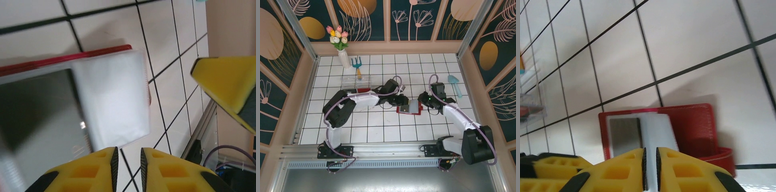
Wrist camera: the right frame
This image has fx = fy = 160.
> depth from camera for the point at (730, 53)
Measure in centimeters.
14.2 cm
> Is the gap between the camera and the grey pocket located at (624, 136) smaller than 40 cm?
yep
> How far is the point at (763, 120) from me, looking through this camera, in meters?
0.130 m
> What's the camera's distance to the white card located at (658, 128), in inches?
6.9 in
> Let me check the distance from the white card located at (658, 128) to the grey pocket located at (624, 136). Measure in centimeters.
5.1 cm
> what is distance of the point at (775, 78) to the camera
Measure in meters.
0.125 m
